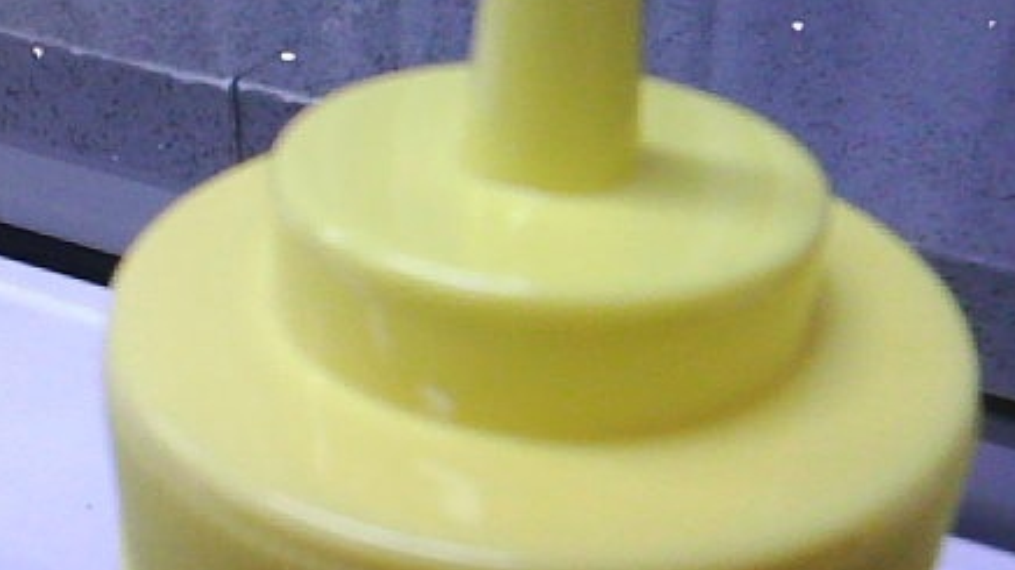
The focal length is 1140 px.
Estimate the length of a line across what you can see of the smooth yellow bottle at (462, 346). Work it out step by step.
True size ≈ 5.6 cm
Endpoints: (112, 346), (971, 346)
Size in the image = 971 - 112 = 859 px
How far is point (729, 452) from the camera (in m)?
0.067
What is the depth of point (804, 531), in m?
0.063
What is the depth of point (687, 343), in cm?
6.6
